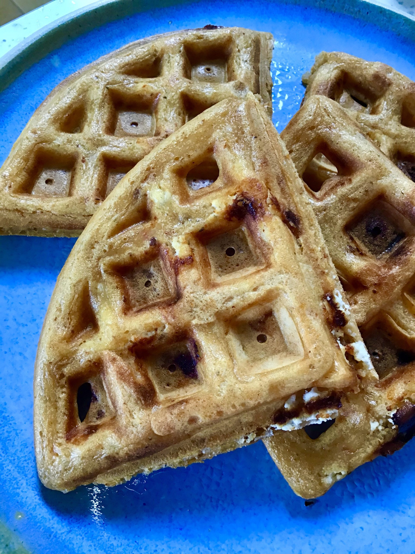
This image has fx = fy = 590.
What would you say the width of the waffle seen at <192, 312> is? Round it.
3 inches.
